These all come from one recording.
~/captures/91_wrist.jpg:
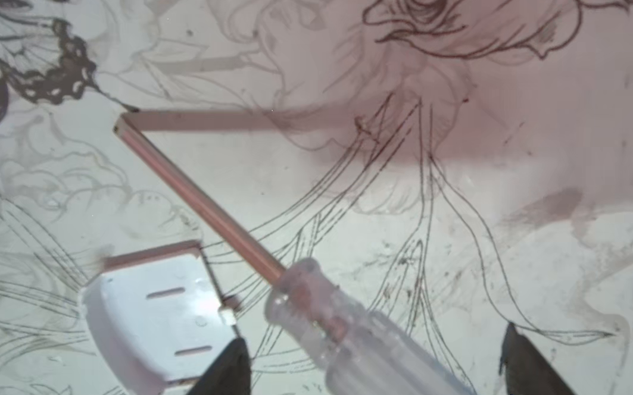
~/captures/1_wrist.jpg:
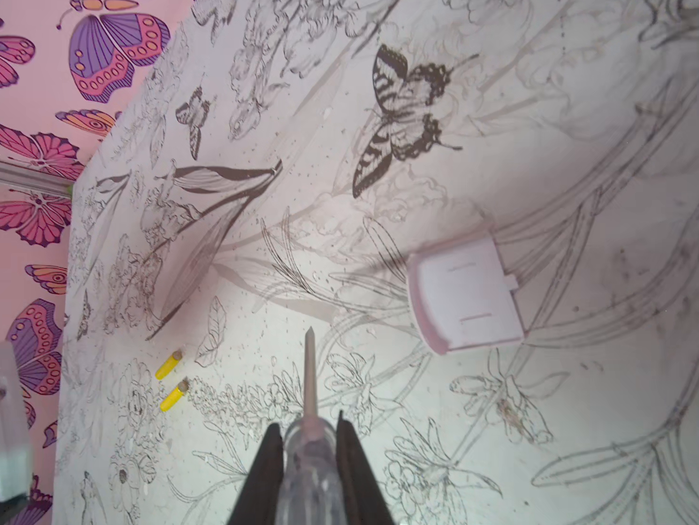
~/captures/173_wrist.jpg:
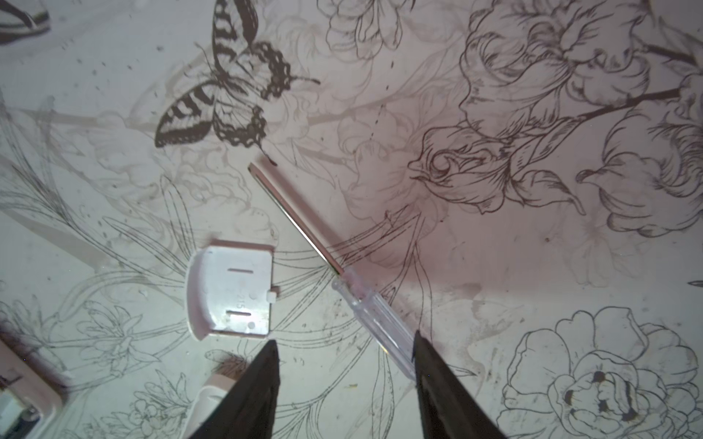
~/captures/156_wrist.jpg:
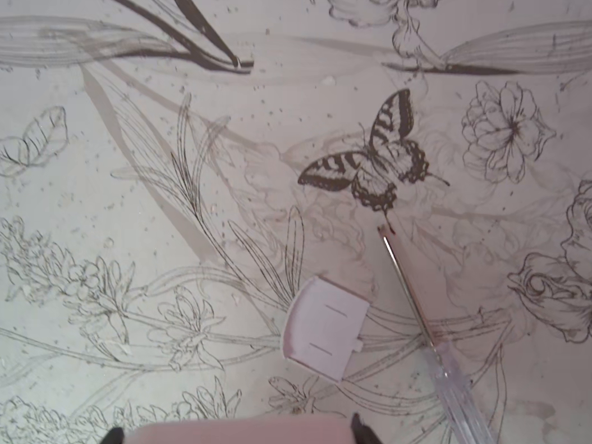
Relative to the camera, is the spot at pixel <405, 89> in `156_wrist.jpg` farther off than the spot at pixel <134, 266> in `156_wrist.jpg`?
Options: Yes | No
Yes
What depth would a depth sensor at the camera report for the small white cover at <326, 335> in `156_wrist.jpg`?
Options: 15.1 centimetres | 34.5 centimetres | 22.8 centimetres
22.8 centimetres
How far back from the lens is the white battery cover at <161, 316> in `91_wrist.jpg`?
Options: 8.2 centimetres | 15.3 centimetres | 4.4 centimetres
15.3 centimetres
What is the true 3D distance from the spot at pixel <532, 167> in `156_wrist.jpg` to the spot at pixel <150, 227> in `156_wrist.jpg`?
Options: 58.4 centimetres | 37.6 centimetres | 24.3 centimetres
24.3 centimetres
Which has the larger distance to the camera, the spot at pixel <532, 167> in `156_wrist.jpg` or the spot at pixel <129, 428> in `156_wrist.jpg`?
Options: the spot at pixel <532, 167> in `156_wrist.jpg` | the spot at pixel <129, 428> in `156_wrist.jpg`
the spot at pixel <532, 167> in `156_wrist.jpg`
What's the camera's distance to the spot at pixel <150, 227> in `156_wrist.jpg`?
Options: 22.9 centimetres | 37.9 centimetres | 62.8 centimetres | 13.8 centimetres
22.9 centimetres
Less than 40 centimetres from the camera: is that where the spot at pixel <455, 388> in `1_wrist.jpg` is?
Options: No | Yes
Yes
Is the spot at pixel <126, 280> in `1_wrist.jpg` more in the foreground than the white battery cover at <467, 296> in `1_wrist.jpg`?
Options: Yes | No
No
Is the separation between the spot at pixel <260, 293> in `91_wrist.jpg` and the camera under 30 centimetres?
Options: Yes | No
Yes
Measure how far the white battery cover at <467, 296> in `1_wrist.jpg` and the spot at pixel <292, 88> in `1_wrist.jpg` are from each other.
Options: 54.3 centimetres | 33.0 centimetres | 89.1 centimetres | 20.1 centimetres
20.1 centimetres
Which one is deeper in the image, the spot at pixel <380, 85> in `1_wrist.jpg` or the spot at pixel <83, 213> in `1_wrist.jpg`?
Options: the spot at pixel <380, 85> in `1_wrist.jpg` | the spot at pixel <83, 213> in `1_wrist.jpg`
the spot at pixel <83, 213> in `1_wrist.jpg`
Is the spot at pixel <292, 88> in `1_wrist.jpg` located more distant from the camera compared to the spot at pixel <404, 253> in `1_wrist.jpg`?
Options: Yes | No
Yes
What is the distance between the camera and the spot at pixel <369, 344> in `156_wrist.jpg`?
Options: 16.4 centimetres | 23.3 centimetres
23.3 centimetres
